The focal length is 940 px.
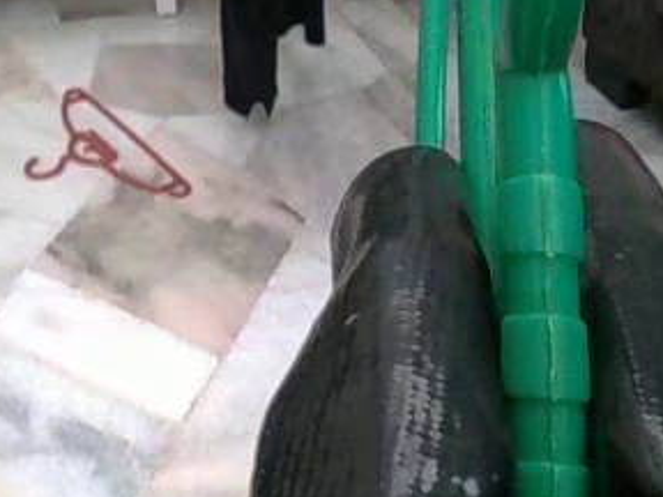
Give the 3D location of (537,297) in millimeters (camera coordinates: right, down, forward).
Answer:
(14, 3, 64)

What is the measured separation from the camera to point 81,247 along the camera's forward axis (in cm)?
123.1

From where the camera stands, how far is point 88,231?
1257mm

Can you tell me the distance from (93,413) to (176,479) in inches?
5.13

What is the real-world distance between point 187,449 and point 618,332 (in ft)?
3.162

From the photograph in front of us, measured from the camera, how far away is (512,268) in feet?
0.216

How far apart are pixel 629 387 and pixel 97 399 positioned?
3.367 ft

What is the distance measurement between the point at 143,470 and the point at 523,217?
952mm

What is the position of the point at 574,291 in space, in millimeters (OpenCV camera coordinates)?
(17, 3, 65)

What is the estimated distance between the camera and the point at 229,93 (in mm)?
1367

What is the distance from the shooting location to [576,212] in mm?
67

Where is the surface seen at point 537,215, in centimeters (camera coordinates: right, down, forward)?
(1.5, -0.2, 6.6)

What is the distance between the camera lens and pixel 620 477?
0.057 metres

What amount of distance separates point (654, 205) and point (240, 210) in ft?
4.061

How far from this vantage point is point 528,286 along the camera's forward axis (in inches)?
2.54

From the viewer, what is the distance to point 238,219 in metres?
1.285

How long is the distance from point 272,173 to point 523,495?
1.323m

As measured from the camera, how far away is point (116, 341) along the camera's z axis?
43.41 inches

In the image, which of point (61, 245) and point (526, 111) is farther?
point (61, 245)

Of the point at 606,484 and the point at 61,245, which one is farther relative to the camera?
the point at 61,245
